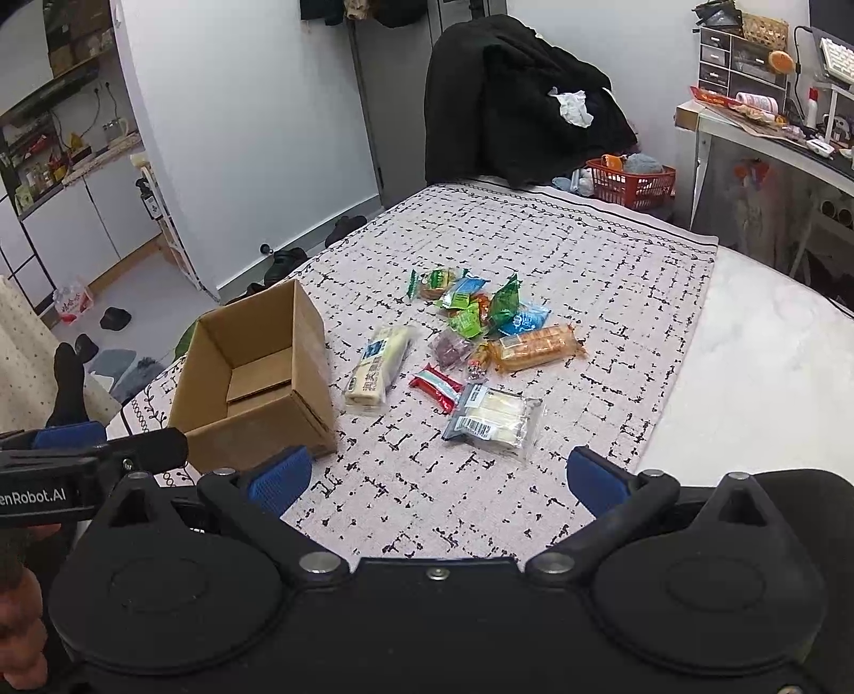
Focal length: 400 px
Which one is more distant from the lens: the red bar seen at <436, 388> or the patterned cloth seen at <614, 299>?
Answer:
patterned cloth
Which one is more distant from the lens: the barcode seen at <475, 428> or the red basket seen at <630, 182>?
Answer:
red basket
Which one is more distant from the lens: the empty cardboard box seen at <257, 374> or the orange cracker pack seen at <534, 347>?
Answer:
empty cardboard box
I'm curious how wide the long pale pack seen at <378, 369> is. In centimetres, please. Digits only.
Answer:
4.9
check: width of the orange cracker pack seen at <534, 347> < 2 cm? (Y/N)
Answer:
N
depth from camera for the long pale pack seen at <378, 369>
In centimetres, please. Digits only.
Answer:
42.4
